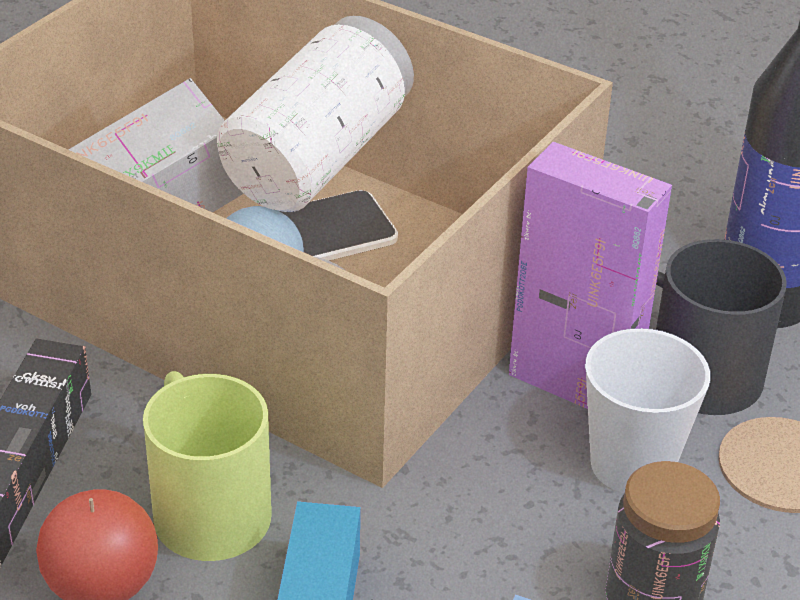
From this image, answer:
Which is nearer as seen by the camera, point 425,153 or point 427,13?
point 425,153

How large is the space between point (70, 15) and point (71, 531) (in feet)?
1.504

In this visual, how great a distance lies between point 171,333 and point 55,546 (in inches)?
8.37

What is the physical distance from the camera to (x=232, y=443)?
1.110 metres

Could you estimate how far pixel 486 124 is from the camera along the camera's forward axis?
51.14 inches

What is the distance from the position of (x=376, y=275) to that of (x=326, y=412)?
20.8 cm

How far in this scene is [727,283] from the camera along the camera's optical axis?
1217 millimetres

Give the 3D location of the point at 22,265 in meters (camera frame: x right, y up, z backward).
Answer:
(-0.281, 0.026, -1.231)

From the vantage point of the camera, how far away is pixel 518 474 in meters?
1.143

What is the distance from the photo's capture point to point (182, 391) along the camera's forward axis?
107.6cm

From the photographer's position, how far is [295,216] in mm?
1344

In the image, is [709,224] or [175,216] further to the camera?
[709,224]

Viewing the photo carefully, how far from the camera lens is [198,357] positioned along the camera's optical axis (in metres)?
1.168

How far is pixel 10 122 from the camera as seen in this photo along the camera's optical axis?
1270 mm

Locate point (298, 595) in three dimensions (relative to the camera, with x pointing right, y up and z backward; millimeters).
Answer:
(-61, -178, -997)

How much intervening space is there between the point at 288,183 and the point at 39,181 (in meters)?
0.174
